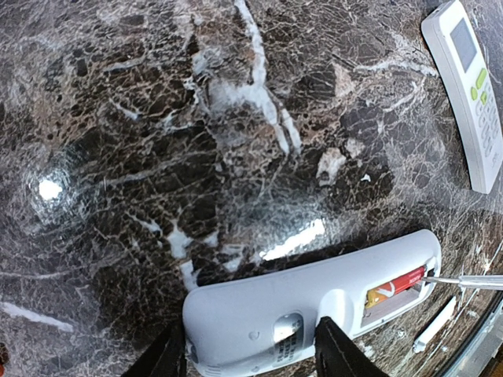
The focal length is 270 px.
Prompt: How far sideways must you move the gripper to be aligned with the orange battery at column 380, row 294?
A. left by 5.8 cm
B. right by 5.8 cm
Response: B.

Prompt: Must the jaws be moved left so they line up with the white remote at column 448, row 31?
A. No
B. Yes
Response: A.

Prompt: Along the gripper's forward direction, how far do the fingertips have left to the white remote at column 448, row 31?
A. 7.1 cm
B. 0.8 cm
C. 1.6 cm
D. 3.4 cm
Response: A.

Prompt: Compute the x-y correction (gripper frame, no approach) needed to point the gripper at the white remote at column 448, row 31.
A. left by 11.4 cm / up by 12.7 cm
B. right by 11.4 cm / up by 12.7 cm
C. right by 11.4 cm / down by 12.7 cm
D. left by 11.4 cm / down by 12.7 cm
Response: B.

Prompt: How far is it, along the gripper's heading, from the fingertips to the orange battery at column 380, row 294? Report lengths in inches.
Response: 0.5 in

